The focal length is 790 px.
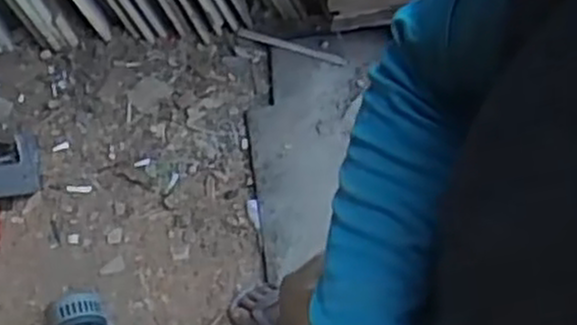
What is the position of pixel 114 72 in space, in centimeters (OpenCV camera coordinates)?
(-38.5, -19.9, 175.0)

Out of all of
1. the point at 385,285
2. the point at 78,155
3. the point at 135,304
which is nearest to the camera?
the point at 385,285

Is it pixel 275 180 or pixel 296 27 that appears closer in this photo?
pixel 275 180

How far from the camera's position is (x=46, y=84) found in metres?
1.738

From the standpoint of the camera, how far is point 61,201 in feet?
5.271

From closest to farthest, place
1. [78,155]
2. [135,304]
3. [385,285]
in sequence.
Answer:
[385,285]
[135,304]
[78,155]

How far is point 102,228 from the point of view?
158.8 centimetres

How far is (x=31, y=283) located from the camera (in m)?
1.522

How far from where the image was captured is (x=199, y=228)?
5.254 ft

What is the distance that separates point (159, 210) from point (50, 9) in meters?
0.473

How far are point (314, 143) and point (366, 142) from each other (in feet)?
3.938

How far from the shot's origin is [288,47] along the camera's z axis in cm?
179.1

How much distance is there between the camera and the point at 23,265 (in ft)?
5.058

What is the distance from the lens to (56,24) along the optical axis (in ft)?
5.550

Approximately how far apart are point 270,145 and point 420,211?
1226 millimetres

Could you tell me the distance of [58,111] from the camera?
5.625ft

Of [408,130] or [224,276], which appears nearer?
[408,130]

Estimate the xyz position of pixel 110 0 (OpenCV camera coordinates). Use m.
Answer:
(-0.375, -0.341, 1.675)

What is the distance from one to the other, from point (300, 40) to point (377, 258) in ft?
4.577

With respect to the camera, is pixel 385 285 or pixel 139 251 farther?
pixel 139 251

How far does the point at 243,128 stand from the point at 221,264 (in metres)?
0.316

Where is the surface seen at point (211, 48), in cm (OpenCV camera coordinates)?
(-17.3, -25.5, 178.8)

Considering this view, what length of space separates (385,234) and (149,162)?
4.169ft
